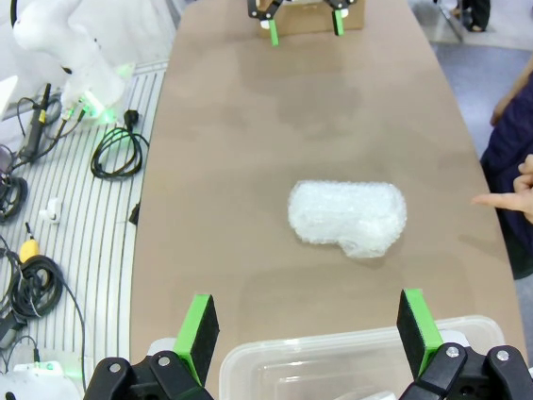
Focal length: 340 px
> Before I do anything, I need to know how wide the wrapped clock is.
3.9 inches
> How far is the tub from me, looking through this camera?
17.0 inches
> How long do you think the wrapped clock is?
6.1 inches
